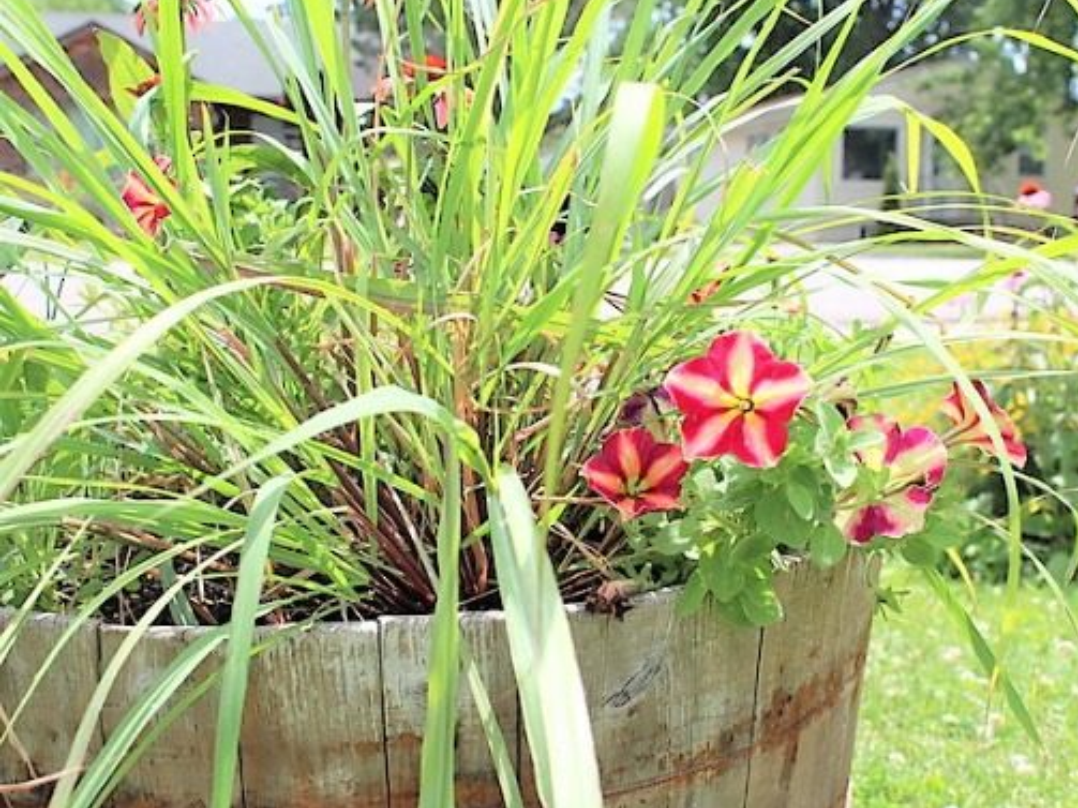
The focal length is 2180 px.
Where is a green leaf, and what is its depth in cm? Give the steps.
Location: (123, 69)
Endpoints: (110, 33), (131, 110)
Apparent size = sqrt((131 - 110)^2 + (110 - 33)^2) = 80 px
Actual size ≈ 5.3 cm
Depth = focal length * actual size / apparent size = 2180 * 5.3 / 80 = 144.4 cm
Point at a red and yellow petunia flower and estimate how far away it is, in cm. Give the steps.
Location: (738, 399)
Endpoints: (676, 406), (806, 393)
Apparent size = sqrt((806 - 676)^2 + (406 - 393)^2) = 131 px
Actual size ≈ 6.8 cm
Depth = focal length * actual size / apparent size = 2180 * 6.8 / 131 = 113.2 cm
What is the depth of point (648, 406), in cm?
120.2
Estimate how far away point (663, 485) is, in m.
1.159
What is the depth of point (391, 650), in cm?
111.6
